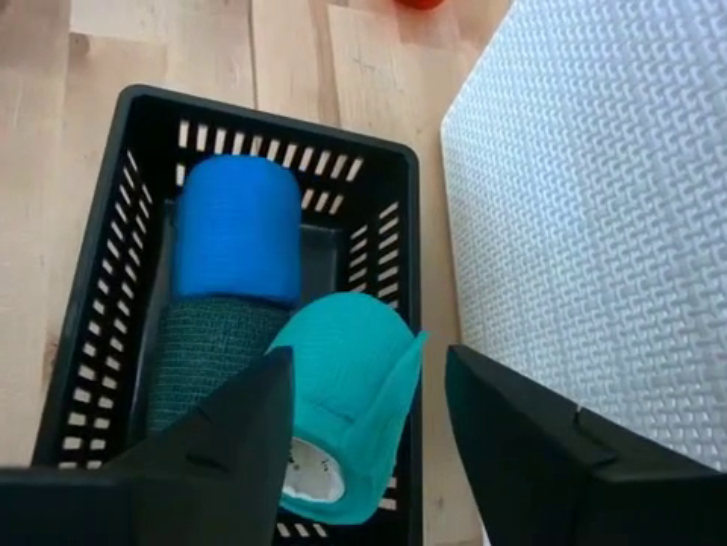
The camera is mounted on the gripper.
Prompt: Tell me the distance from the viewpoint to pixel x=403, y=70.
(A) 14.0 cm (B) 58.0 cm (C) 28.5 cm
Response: (C)

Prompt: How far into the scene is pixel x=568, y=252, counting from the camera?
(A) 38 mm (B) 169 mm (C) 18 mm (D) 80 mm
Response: (B)

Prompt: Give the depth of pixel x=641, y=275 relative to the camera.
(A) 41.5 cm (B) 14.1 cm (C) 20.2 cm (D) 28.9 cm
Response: (B)

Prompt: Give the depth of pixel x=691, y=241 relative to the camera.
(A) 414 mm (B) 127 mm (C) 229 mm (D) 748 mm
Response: (B)

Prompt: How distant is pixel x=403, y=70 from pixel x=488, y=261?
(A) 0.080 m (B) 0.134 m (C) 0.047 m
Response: (B)

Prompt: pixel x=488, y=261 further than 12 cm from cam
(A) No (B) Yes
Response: (B)

